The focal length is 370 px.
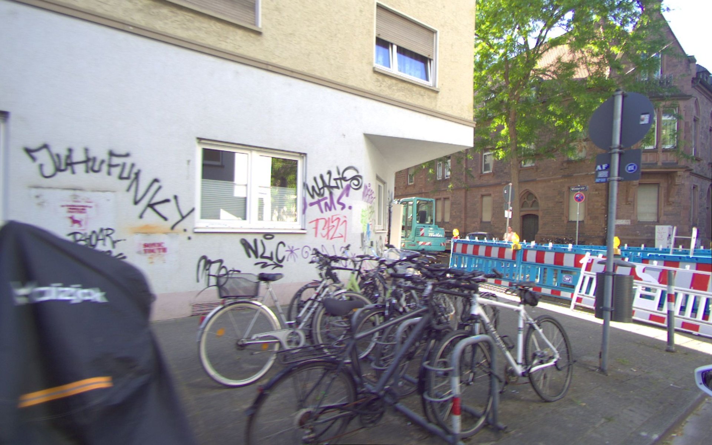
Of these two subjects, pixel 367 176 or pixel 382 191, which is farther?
pixel 382 191

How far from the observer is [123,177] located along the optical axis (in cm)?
497

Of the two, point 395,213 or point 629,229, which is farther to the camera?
point 629,229

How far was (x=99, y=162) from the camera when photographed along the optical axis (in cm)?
481

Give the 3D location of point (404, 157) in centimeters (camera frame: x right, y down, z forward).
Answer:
(130, -189, 1051)

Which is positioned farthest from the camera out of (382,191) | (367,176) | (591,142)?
(382,191)

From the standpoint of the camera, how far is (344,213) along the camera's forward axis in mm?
7060

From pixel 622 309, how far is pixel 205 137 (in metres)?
7.24

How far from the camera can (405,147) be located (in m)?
9.34

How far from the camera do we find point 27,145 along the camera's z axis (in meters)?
4.41

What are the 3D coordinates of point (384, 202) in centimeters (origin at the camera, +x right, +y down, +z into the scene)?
(76, -64, 1074)

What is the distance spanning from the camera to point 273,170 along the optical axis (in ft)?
39.6

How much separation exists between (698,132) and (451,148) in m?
21.2

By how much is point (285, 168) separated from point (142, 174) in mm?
6607

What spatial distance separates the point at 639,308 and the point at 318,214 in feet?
18.2

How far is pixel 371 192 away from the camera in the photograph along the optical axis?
8.65 metres

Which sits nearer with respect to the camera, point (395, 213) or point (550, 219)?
point (395, 213)

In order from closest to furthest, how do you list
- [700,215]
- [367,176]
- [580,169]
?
1. [367,176]
2. [580,169]
3. [700,215]

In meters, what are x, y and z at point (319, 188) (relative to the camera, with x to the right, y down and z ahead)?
(-0.72, -0.65, 6.74)

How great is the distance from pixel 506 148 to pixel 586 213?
5840 millimetres

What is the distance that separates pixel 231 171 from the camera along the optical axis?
1049cm

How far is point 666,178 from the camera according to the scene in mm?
19184

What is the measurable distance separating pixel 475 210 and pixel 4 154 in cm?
2739
